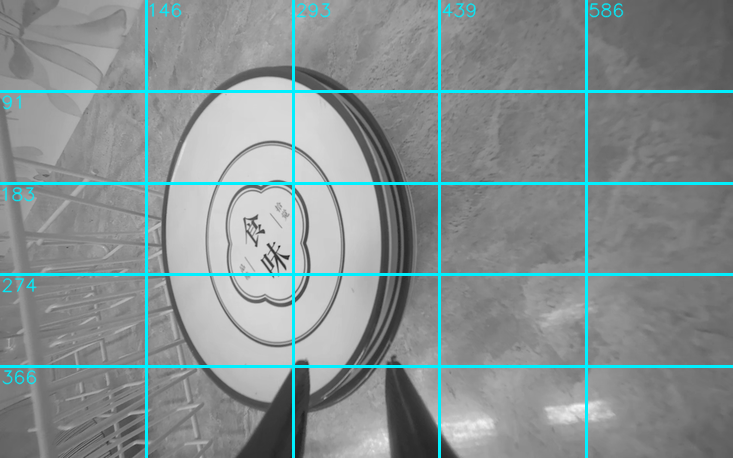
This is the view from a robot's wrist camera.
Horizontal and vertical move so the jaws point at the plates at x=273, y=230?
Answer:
4.3 cm left; 1.6 cm up.
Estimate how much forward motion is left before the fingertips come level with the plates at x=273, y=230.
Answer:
About 8.0 cm.
